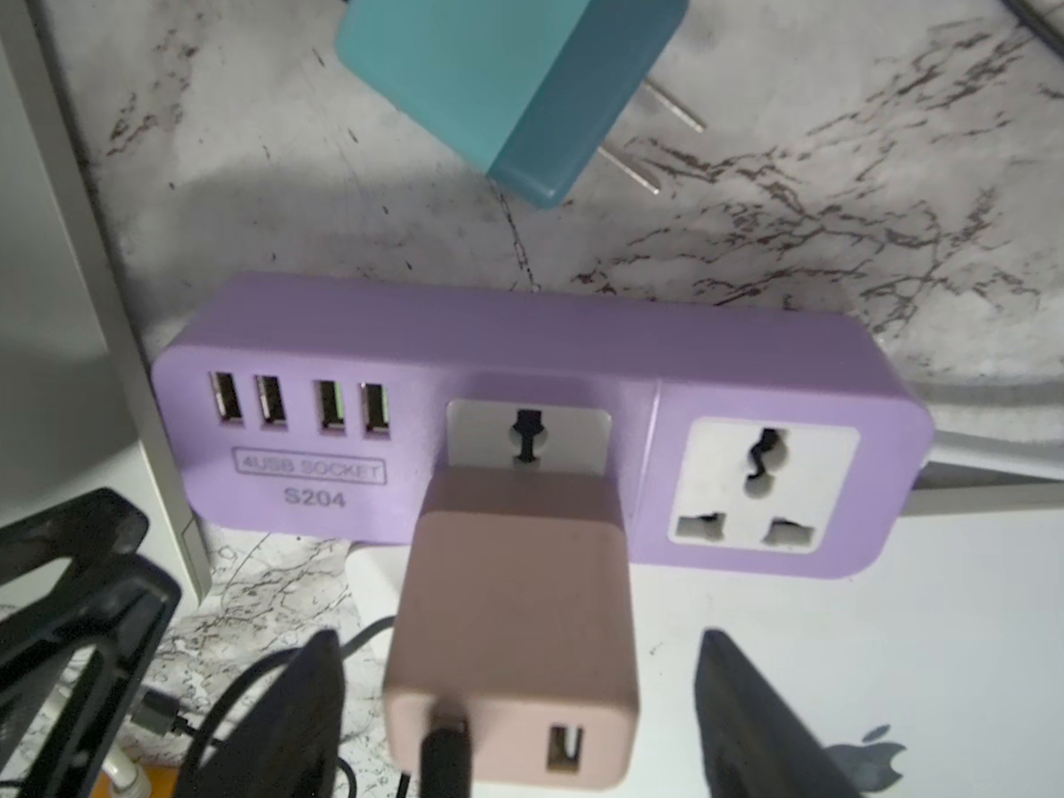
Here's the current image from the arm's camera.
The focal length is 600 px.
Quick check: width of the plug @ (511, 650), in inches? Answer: 1.5
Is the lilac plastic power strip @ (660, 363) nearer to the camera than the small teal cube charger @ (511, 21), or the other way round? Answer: small teal cube charger
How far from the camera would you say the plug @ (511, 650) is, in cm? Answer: 9.5
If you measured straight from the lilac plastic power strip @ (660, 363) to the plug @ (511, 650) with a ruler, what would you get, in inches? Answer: 2.2
